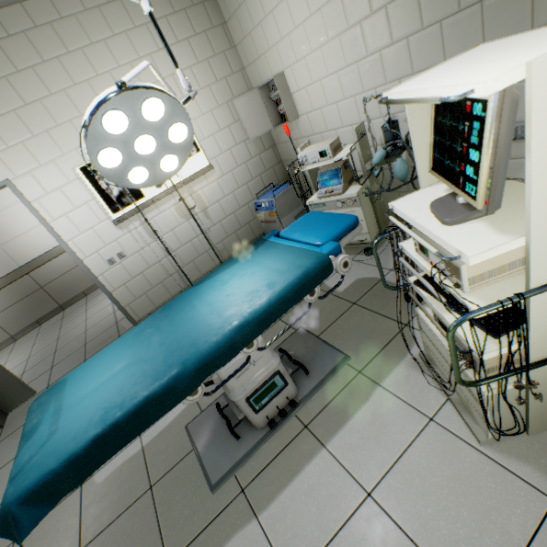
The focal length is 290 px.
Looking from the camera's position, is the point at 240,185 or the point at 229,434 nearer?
the point at 229,434

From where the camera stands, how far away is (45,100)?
2.94 metres

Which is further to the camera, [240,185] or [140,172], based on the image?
[240,185]

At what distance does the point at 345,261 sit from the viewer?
167cm

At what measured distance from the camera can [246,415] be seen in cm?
185

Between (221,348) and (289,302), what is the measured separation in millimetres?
412

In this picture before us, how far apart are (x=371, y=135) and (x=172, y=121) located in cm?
181

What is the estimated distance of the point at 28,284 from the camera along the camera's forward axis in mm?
5724

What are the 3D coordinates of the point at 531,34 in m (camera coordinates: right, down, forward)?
(0.72, -0.66, 0.84)

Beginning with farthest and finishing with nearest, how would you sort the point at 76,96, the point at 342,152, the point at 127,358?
the point at 76,96, the point at 342,152, the point at 127,358

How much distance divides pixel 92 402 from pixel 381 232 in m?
2.80

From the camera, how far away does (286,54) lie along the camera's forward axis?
3217 mm

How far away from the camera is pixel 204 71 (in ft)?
11.9

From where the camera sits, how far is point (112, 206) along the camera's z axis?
132 inches

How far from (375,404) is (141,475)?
1.68m

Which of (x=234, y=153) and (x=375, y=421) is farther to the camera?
(x=234, y=153)

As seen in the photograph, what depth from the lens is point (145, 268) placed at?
378 cm

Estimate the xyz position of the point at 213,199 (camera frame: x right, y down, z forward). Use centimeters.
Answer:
(-82, -100, 404)

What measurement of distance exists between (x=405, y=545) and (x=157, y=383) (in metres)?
1.25

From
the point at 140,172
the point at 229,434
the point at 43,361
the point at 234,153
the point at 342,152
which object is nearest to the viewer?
the point at 140,172

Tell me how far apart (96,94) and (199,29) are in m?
1.43

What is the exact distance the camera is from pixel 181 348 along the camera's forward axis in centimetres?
145

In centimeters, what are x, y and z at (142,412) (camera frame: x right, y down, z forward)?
(-57, 61, 126)
